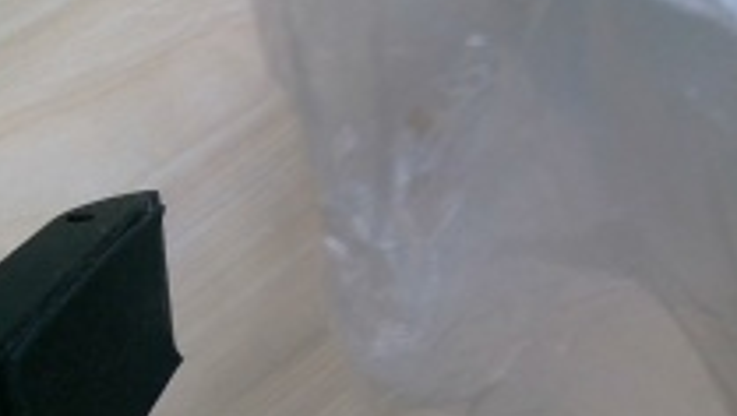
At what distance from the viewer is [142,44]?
0.771ft

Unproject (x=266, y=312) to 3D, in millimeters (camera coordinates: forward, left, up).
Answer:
(215, 28, -29)

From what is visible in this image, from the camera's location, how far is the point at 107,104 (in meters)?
0.229

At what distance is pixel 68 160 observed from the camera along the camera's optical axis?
224mm

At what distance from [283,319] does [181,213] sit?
42 mm

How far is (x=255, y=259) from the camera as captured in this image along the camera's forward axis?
21.9 centimetres

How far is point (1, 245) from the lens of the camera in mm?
217

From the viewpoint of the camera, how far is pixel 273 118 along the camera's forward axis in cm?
23.1

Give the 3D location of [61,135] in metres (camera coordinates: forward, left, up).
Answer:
(0.226, 0.087, 0.020)

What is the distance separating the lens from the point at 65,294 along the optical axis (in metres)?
0.080

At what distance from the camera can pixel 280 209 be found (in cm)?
22.3

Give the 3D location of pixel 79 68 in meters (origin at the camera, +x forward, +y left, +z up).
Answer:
(0.232, 0.084, 0.041)

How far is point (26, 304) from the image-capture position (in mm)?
76
